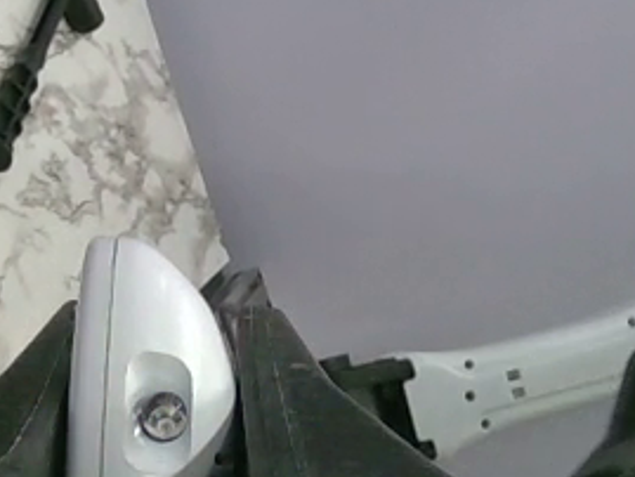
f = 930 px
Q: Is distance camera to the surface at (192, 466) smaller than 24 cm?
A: Yes
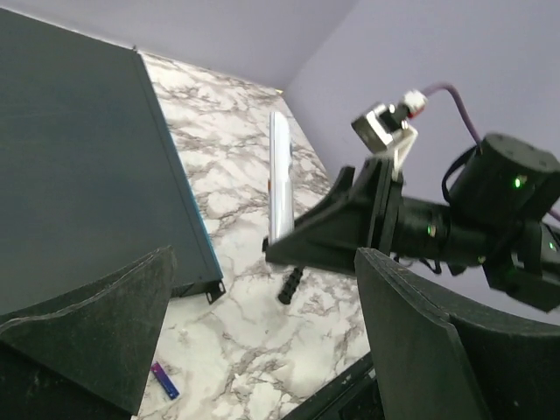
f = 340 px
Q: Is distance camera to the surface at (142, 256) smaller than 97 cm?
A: Yes
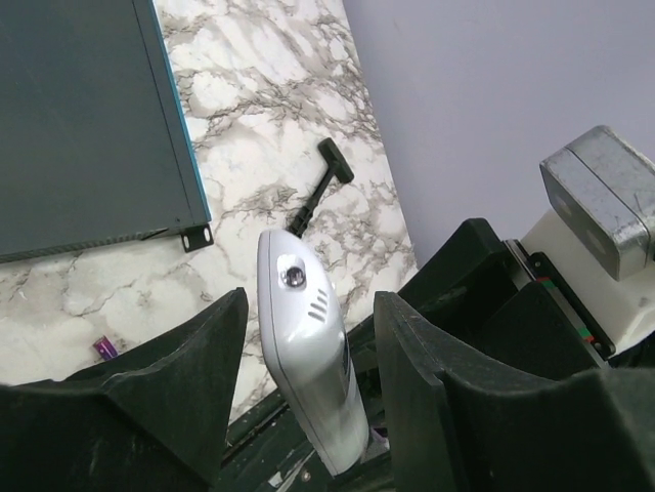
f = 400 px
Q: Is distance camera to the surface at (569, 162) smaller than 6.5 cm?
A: No
